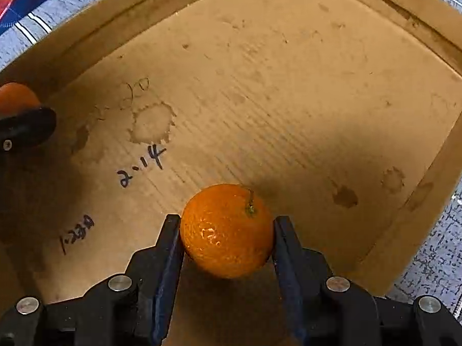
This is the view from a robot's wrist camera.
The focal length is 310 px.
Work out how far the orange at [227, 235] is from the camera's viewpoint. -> About 10.0 centimeters from the camera.
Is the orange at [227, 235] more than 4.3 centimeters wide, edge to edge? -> Nope
